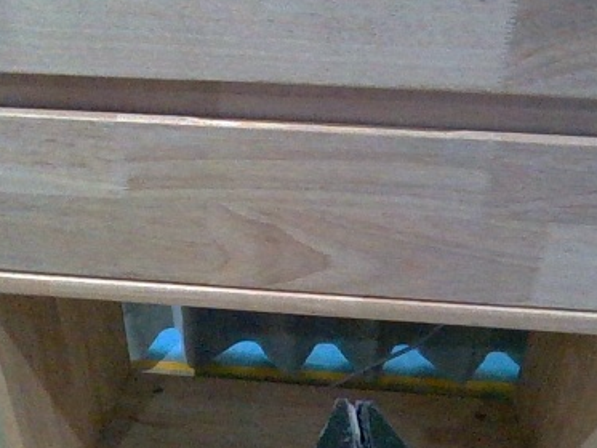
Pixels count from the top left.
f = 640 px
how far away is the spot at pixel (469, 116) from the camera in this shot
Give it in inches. 16.3 in
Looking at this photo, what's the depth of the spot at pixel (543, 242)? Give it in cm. 44.0 cm
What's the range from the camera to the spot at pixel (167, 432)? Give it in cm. 77.4 cm
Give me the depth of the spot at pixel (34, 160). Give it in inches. 17.7 in
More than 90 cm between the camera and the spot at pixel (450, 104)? no
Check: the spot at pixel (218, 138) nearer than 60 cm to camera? yes
